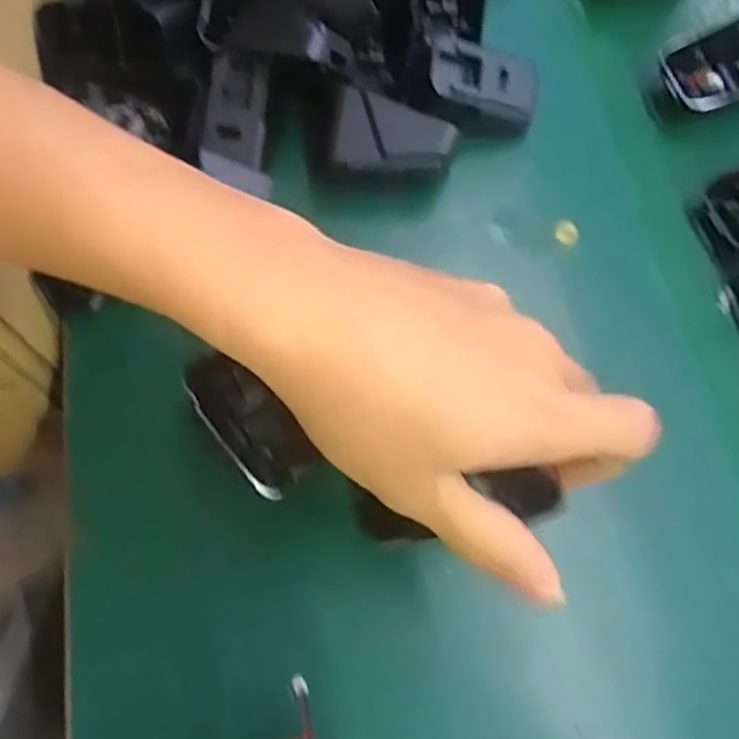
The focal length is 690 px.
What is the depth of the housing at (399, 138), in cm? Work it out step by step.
Edges: (325, 132), (459, 132)
True span ≈ 6.7 cm
Span in pixels = 459 - 325 = 134 px
Depth = focal length × true span / span in pixels = 690 × 6.7 / 134 = 34.5 cm
